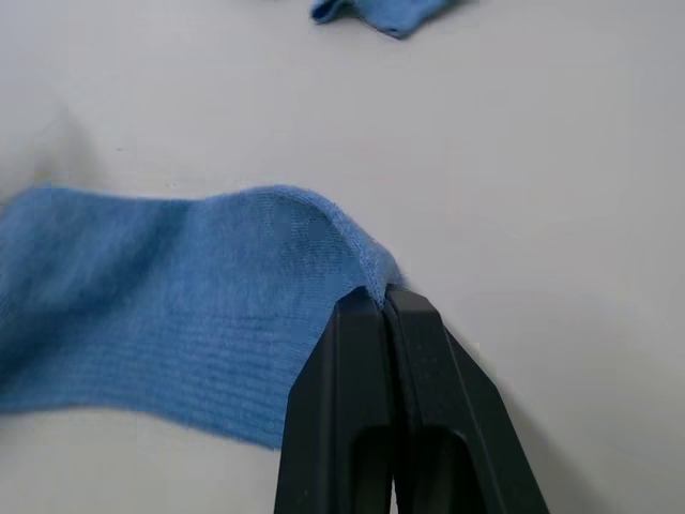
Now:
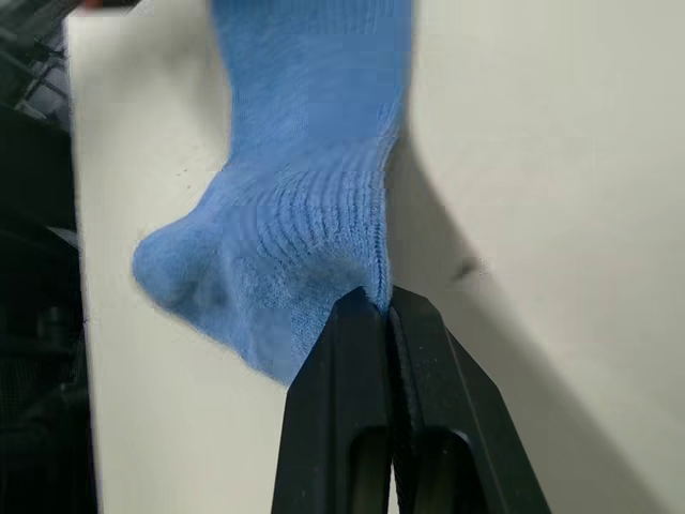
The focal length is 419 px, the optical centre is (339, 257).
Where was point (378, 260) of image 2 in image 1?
moved
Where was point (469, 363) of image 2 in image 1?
on the gripper
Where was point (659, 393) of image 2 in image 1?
out of view
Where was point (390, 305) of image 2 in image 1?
on the gripper
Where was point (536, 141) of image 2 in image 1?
hidden
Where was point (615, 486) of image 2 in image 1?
out of view
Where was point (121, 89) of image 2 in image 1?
out of view
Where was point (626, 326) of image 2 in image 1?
out of view
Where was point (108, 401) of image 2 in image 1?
out of view
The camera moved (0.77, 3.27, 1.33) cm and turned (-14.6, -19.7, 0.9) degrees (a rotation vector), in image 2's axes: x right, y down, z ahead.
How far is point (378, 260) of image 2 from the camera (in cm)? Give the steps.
Match in image 1: it moved, so can't triangulate
Depth by eye ≈ 9.4 cm
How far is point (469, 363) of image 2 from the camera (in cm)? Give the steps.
Match in image 1: it moves with the camera, so can't triangulate
Depth by eye ≈ 6.9 cm
